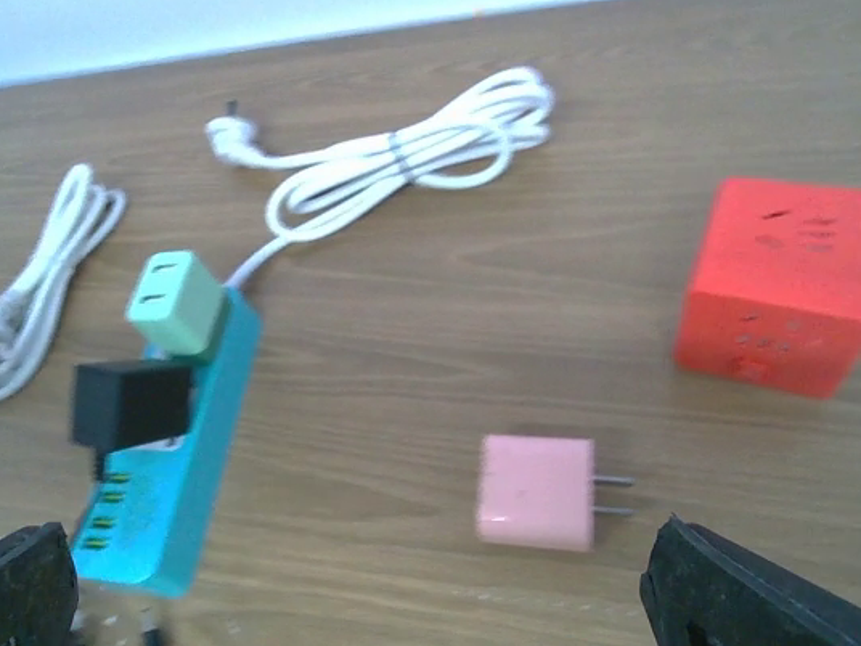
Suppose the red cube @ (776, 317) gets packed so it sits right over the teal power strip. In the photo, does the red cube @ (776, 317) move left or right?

left

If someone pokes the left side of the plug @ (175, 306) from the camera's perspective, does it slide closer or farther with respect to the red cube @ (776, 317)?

closer

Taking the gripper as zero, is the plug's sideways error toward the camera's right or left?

left

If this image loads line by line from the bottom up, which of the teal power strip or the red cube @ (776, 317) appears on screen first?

the teal power strip

